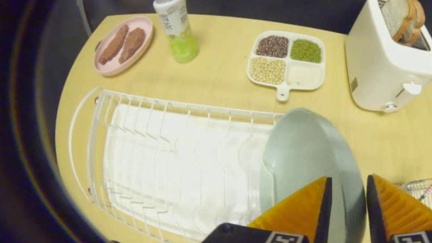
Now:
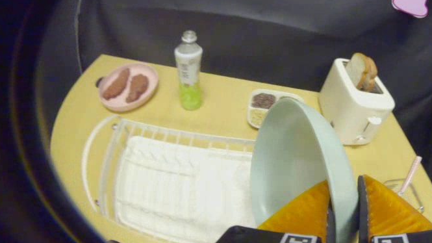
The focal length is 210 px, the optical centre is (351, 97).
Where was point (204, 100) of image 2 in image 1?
[201, 48]
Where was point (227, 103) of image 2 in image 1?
[227, 51]
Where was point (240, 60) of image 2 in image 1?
out of view
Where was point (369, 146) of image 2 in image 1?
[400, 114]
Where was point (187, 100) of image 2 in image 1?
[177, 52]
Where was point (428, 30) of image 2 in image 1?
out of view
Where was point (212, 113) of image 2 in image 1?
[209, 66]
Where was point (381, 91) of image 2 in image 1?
[426, 46]
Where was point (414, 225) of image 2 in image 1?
on the gripper
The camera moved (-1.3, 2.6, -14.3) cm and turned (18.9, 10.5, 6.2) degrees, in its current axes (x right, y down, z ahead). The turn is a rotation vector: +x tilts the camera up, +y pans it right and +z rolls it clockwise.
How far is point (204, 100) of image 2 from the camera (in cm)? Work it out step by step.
Same point in image 1: (201, 48)
Lens distortion: too large to triangulate
Estimated depth ≈ 47.7 cm
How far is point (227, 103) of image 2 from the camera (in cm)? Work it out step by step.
Same point in image 1: (227, 51)
Lens distortion: too large to triangulate
Estimated depth ≈ 50.8 cm
